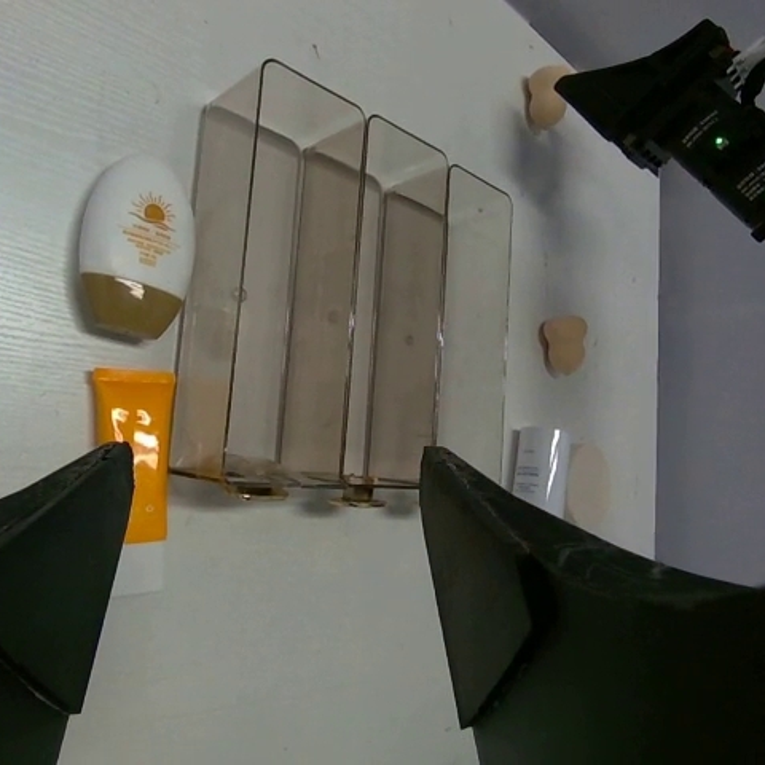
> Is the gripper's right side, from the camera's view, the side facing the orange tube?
no
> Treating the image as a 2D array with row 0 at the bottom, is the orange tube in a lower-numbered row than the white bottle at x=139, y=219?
yes
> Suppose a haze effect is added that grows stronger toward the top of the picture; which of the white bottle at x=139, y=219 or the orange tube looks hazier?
the white bottle
